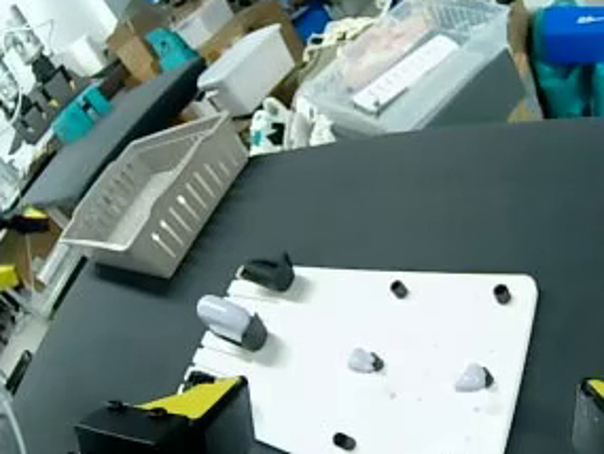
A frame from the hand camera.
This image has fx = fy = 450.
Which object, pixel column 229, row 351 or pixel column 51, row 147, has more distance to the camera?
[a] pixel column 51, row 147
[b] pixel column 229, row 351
a
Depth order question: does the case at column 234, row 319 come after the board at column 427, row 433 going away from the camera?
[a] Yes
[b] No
a
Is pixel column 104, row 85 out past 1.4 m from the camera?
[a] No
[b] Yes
b
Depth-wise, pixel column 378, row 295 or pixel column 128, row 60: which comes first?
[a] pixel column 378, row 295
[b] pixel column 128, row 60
a
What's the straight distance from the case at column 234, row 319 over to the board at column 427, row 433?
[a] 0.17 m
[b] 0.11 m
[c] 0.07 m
a
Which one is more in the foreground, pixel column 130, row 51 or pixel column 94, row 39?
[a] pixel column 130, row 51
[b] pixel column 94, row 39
a
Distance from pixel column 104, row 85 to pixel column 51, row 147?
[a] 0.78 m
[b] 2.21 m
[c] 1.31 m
a
